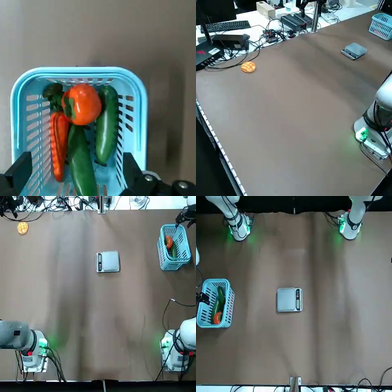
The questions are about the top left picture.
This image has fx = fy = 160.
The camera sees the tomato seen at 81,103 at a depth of 0.295 m.
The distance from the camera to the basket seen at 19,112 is 0.229 m.
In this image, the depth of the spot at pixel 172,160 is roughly 0.393 m.
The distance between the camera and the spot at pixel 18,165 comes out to 0.110 m.
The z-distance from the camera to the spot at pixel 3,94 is 0.368 m.
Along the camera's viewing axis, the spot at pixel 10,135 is 0.374 m out.
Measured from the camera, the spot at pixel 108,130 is 0.340 m away.
